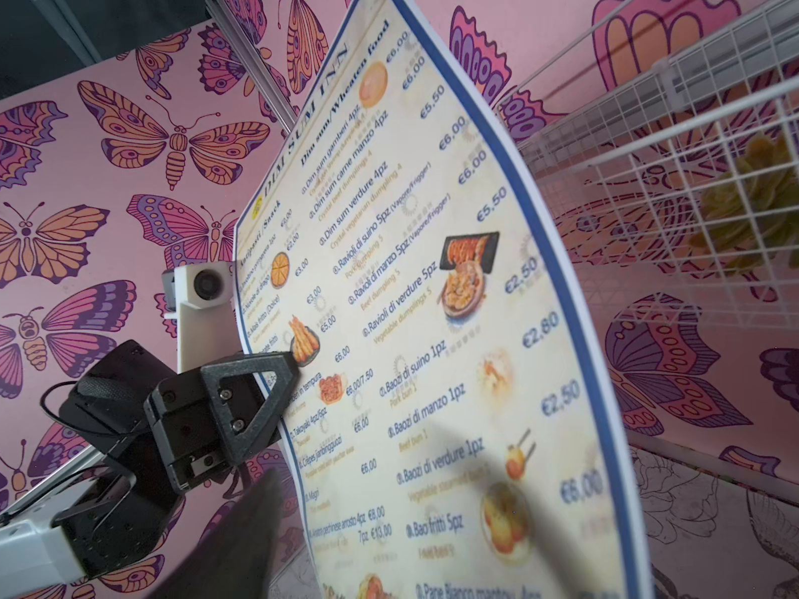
Determine whether the menu is within 6 centimeters of the end-effector fingertips. Format: JSON
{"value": true}
